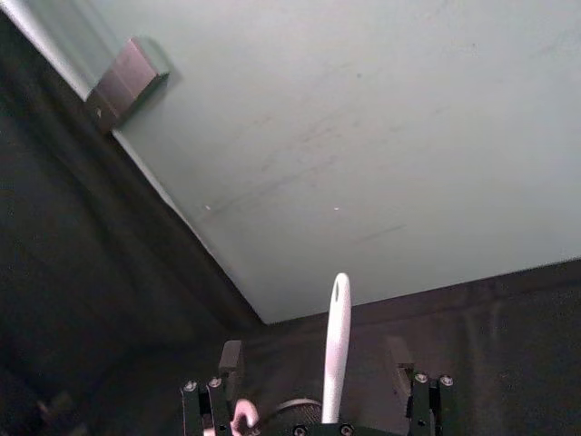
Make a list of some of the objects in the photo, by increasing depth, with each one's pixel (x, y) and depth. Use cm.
- white plastic utensil handle: [339, 323]; 19.2 cm
- black curtain: [510, 344]; 30.4 cm
- black curtain: [99, 271]; 88.6 cm

